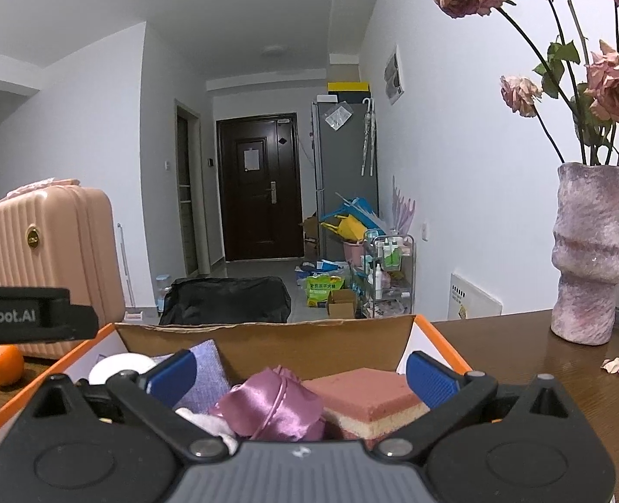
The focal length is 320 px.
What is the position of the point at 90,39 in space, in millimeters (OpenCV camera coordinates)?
(-2069, -2114, 2047)

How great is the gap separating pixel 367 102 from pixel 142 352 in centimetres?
293.3

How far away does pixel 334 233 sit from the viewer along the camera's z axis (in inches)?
112.41

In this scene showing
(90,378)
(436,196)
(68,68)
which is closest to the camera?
(90,378)

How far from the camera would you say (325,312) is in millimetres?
2467

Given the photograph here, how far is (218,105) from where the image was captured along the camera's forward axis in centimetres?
436.5

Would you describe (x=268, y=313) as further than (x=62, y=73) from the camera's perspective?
No

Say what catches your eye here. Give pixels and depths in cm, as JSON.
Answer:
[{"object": "pink satin bag", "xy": [271, 411], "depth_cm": 17.1}, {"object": "pink-and-cream sponge block", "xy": [367, 402], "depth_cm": 18.1}]

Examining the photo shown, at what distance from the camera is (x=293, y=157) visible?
15.028ft

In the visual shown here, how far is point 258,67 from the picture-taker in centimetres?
385.7

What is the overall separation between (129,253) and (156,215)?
44.1 centimetres

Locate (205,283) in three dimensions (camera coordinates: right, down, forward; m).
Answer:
(-0.400, 0.120, 1.194)

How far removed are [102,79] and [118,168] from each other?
0.93m

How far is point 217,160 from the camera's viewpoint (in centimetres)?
456.1

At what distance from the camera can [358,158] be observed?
283.7 cm

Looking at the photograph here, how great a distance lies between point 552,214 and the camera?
66.0 centimetres

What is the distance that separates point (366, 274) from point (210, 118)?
3.55 m

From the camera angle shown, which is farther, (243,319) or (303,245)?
(303,245)
